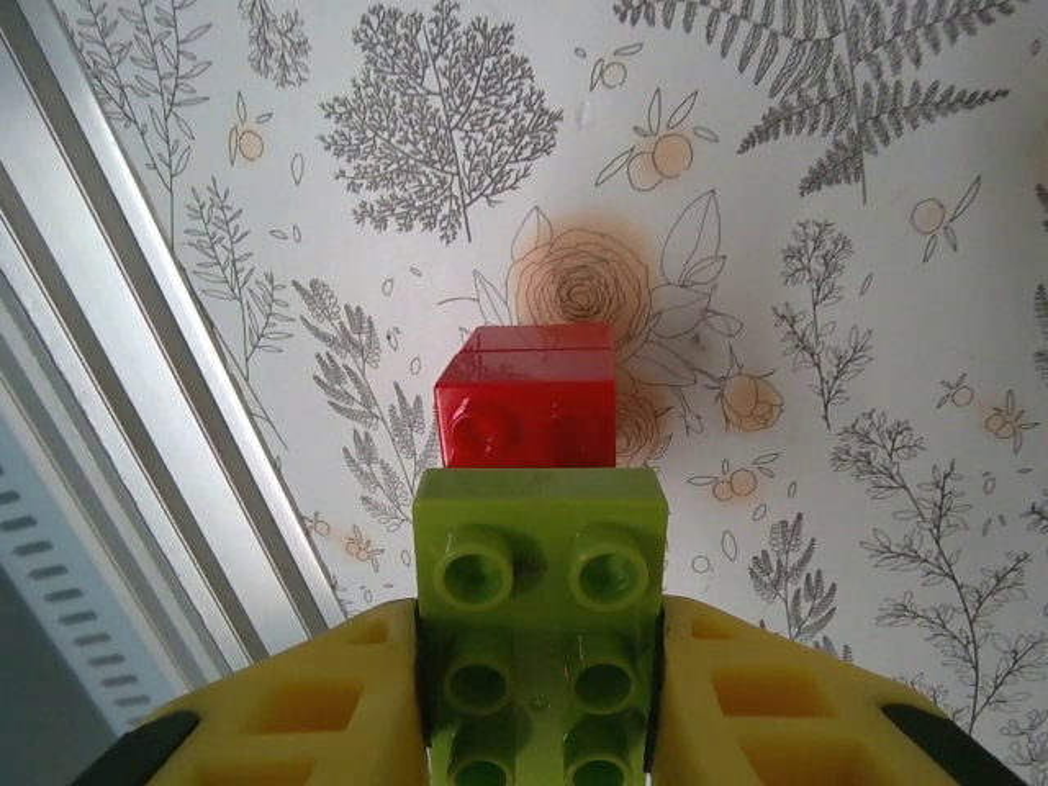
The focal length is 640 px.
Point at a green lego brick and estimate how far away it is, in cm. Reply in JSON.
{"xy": [541, 560], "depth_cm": 8.0}
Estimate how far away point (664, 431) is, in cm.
19.2
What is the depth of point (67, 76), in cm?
17.5
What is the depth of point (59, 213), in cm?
19.0
